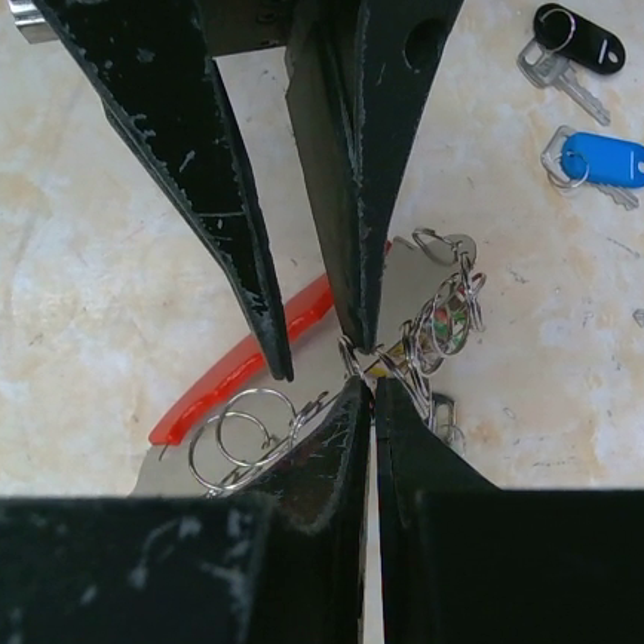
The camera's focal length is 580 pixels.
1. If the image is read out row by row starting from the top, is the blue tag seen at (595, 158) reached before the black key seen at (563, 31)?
no
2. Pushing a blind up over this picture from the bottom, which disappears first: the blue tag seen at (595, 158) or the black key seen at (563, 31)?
the blue tag
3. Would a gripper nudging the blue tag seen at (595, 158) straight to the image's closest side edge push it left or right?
right
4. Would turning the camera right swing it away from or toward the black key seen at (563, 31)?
toward
